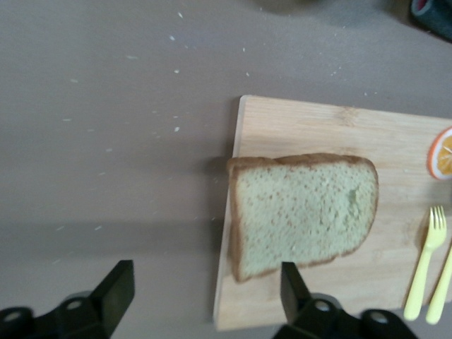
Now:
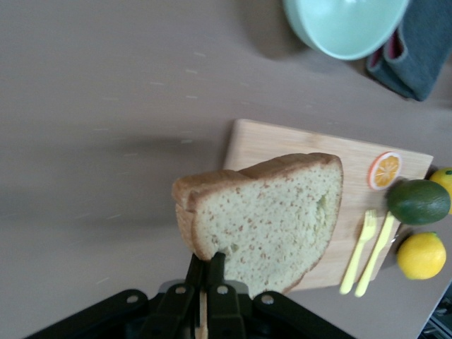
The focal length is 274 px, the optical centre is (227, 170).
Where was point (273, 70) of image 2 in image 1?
[282, 29]
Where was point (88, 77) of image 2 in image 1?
[46, 54]
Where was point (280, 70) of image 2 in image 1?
[291, 28]
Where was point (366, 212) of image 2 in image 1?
[431, 210]
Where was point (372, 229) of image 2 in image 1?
[441, 233]
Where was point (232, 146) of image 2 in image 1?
[236, 130]
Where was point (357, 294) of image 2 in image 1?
[429, 320]
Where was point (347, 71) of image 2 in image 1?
[383, 21]
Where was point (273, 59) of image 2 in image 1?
[280, 14]
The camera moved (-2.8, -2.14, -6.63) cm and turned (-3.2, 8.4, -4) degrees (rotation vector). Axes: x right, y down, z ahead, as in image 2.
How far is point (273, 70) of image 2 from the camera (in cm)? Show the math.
In image 1: (282, 29)
Lens distortion: small
Corrected for the turn = (282, 29) rotated by (3.2, -8.4, 4) degrees = (252, 15)
Shift in y = 15 − 70 = -55 px
Pixels from centre = 15 − 170 = -155 px
Depth = (focal length × move down − pixels from centre × move ahead) / shift = (274 × (-2.14) − (-155) × (-6.63)) / (-55) = (-586.36 − 1027.65) / (-55) = -1614.01 / (-55) = 29.3 cm
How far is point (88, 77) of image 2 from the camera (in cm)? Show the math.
In image 1: (46, 54)
Lens distortion: small
Corrected for the turn = (46, 54) rotated by (3.2, -8.4, 4) degrees = (-14, 4)
Shift in x = -14 − 88 = -102 px
Pixels from centre = -14 − 227 = -241 px
Depth = (focal length × move right − pixels from centre × move ahead) / shift = (274 × (-2.8) − (-241) × (-6.63)) / (-102) = (-767.2 − 1597.83) / (-102) = -2365.03 / (-102) = 23.2 cm
